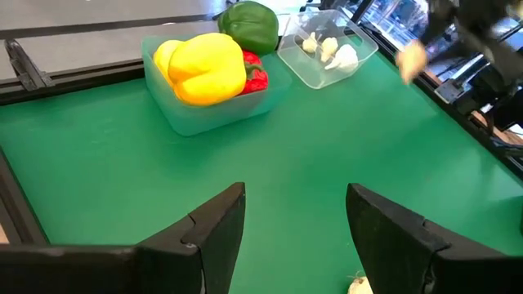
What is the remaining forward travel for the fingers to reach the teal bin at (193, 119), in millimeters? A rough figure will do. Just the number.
221
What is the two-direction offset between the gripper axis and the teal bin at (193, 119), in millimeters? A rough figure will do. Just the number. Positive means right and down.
[-98, 21]
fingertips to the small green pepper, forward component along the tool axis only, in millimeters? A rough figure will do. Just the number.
301
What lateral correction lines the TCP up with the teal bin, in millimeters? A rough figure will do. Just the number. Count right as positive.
-98
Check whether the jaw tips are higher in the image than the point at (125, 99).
no
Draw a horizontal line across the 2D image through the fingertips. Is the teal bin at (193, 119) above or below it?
above
